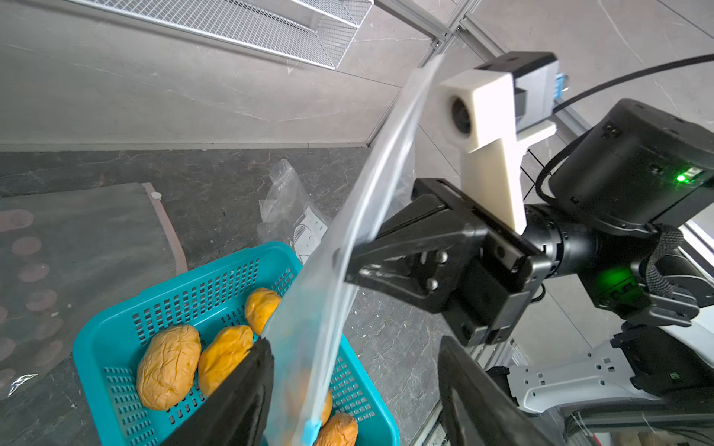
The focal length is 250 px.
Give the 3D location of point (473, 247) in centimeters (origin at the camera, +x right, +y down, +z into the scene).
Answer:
(6.8, 1.9, 14.4)

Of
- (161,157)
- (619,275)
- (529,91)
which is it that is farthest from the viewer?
(161,157)

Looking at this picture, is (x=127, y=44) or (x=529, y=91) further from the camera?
(x=127, y=44)

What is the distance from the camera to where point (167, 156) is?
0.530 metres

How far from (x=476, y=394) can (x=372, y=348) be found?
1.682 feet

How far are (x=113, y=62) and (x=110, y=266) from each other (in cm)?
30.9

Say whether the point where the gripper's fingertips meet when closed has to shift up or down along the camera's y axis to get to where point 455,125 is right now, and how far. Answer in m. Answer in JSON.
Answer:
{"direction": "up", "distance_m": 0.093}

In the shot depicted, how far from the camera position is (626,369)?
343 millimetres

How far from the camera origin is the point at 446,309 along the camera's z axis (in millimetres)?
166

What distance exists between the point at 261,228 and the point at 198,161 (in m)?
0.207

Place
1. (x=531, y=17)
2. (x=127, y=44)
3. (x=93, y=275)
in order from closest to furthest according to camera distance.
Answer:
1. (x=93, y=275)
2. (x=127, y=44)
3. (x=531, y=17)

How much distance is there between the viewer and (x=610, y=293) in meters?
0.189

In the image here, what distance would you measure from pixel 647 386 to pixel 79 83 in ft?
2.965

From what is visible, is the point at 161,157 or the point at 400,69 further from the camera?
the point at 400,69

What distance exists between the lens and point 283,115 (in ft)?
2.206

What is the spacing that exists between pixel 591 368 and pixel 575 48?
0.671 meters

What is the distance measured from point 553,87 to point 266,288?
0.468 m

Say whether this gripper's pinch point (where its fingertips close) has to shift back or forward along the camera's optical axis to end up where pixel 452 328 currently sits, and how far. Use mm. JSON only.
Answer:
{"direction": "forward", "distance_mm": 65}

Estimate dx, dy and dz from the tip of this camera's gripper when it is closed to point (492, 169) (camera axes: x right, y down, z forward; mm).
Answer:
(77, -73, 45)

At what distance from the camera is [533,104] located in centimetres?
13.4

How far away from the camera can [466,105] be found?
11.8 cm

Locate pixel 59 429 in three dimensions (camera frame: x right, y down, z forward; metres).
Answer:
(-0.334, 0.229, 0.282)

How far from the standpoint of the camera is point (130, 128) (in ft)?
1.627

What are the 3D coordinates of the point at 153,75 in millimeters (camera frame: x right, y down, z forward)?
(-366, -232, 449)

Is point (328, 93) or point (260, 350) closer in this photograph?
point (260, 350)

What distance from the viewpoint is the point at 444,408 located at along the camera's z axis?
83mm

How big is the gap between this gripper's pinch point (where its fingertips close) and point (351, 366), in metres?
0.331
